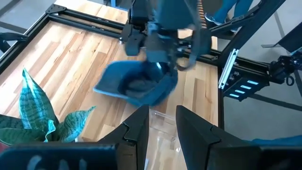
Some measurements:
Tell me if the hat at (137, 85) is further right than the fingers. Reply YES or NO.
NO
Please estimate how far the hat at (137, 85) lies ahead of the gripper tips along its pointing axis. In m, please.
0.372 m
